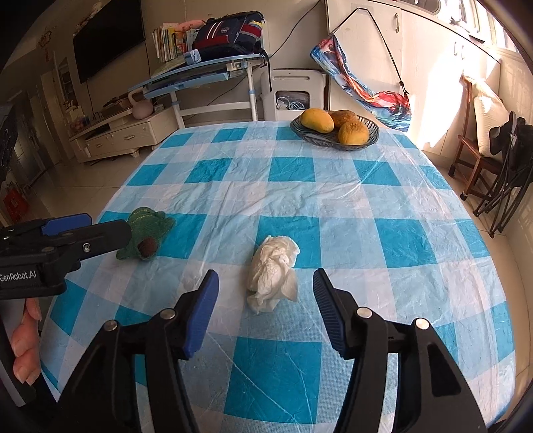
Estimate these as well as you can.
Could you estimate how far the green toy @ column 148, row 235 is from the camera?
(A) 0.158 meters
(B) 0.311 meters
A
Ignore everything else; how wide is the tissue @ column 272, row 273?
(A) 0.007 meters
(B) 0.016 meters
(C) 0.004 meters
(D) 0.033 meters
D
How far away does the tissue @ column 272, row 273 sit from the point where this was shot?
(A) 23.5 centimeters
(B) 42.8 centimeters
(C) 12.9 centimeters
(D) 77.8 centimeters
C
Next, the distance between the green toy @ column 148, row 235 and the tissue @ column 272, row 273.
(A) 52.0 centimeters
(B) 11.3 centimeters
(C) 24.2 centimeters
B
